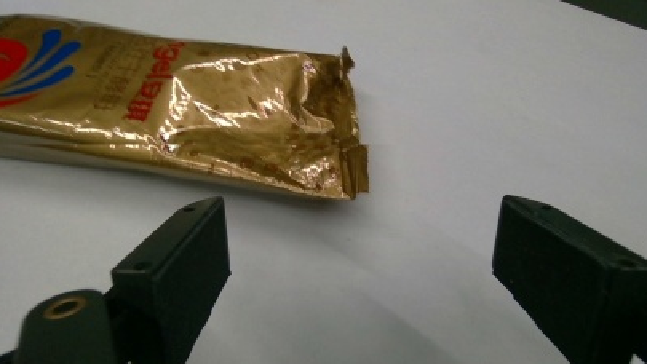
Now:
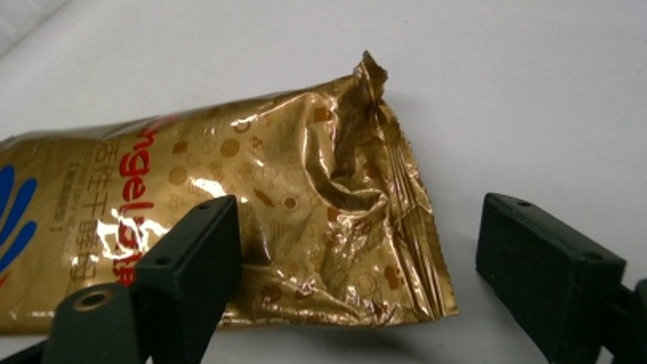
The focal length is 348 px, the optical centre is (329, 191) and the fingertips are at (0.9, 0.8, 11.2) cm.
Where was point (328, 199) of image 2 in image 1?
[296, 117]
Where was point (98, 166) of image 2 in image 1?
[136, 48]
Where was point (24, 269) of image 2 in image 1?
[55, 93]
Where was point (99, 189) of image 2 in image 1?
[134, 61]
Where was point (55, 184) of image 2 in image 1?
[96, 49]
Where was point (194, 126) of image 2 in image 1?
[216, 47]
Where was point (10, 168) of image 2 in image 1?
[57, 32]
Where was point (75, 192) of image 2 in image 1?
[114, 58]
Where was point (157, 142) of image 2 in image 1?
[187, 46]
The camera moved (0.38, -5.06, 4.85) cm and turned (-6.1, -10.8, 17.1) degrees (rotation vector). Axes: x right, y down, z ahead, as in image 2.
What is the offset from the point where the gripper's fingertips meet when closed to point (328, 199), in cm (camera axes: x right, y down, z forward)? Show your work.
Match in image 1: (296, 117)
Lens distortion: small
Corrected for the turn = (296, 117) rotated by (6.1, 10.8, -17.1) degrees = (334, 82)
Disparity in y = 82 - 199 = -117 px
Pixels from centre = 82 - 191 = -109 px
Depth = (focal length · move down - pixels from centre · move ahead) / disparity = (348 · (-5.06) - (-109) · 4.85) / (-117) = (-1760.88 - (-528.65)) / (-117) = -1232.23 / (-117) = 10.5 cm
Right of the camera = (x - centre x) · depth / focal length = (328 - 329) · 10.5 / 348 = 0.0 cm
Down from the camera = (y - centre y) · depth / focal length = (199 - 191) · 10.5 / 348 = 0.2 cm
Offset = (right, down, depth) - fingertips = (0.0, 0.2, 10.5) - (0.9, 0.8, 11.2) = (-0.9, -0.6, -0.7) cm
If I closed now, would that point be between the fingertips? yes
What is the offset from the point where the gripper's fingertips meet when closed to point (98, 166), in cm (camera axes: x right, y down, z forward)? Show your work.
Match in image 1: (136, 48)
Lens distortion: small
Corrected for the turn = (136, 48) rotated by (6.1, 10.8, -17.1) degrees = (172, 70)
Disparity in y = 70 - 166 = -96 px
Pixels from centre = 70 - 191 = -121 px
Depth = (focal length · move down - pixels from centre · move ahead) / disparity = (348 · (-5.06) - (-121) · 4.85) / (-96) = (-1760.88 - (-586.85)) / (-96) = -1174.03 / (-96) = 12.2 cm
Right of the camera = (x - centre x) · depth / focal length = (98 - 329) · 12.2 / 348 = -8.1 cm
Down from the camera = (y - centre y) · depth / focal length = (166 - 191) · 12.2 / 348 = -0.9 cm
Offset = (right, down, depth) - fingertips = (-8.1, -0.9, 12.2) - (0.9, 0.8, 11.2) = (-9.0, -1.7, 1.0) cm
If I closed now, would that point be between the fingertips? no
